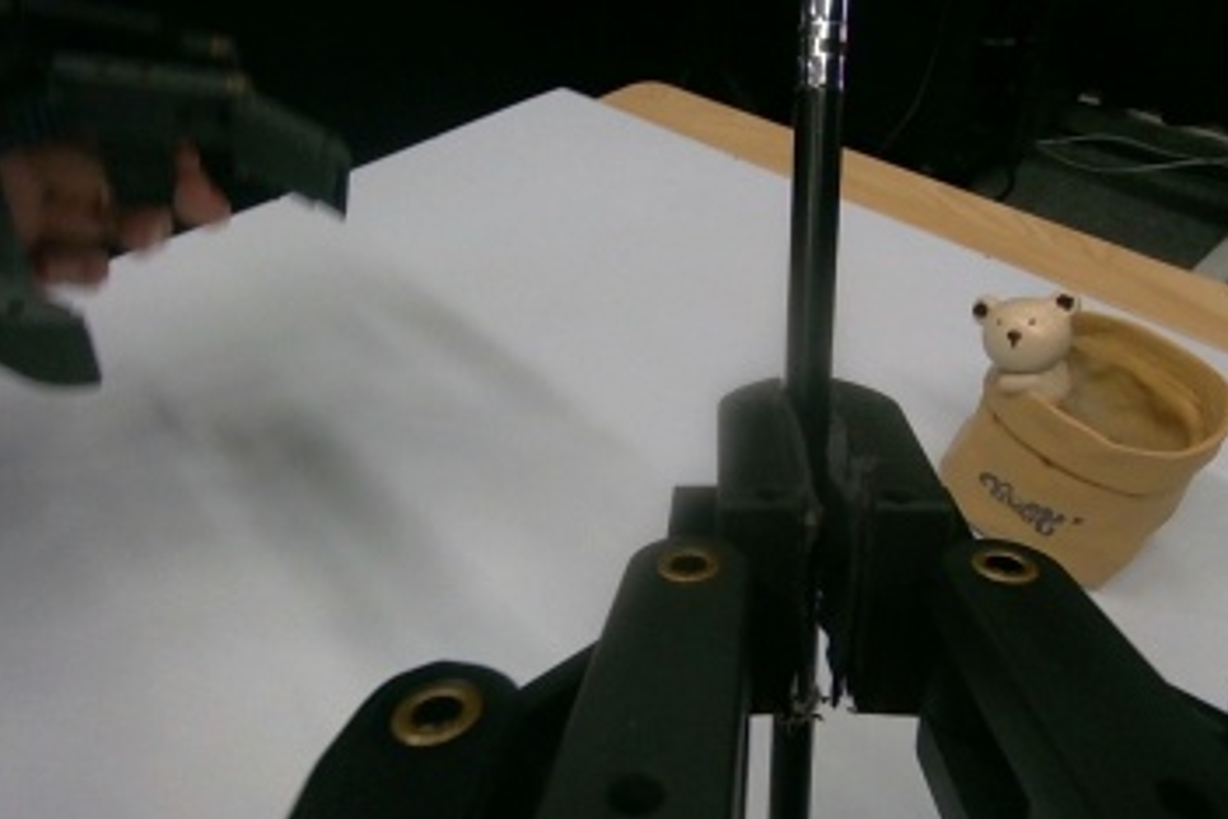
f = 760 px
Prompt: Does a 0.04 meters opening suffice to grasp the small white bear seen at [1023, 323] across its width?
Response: yes

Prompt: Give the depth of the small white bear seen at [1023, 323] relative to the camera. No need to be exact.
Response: 0.25 meters

